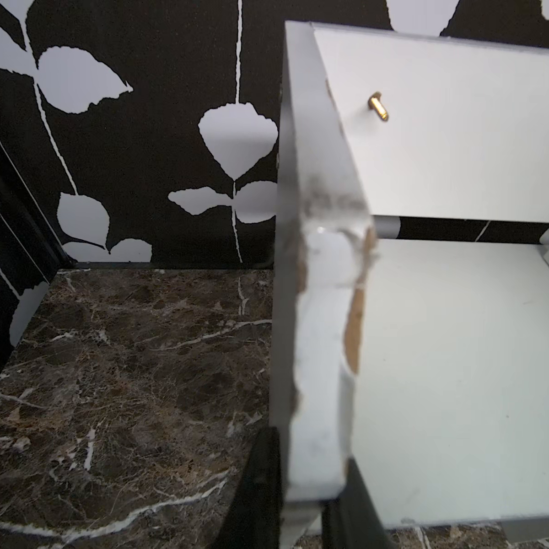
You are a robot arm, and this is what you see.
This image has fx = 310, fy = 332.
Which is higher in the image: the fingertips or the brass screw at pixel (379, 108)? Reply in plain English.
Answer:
In the image, the brass screw at pixel (379, 108) appears higher than the fingertips.
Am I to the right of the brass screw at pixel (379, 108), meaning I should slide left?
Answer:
no
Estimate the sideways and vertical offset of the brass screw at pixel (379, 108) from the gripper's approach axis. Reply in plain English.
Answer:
The sideways and vertical offset from the gripper's axis to the brass screw at pixel (379, 108) is 1.4 in right and 3.3 in up.
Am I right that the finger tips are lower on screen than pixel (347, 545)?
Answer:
No.
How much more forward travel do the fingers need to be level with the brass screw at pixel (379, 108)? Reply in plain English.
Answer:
Projected onto the approach axis, the distance from the fingertips to the brass screw at pixel (379, 108) comes to 3.5 in.
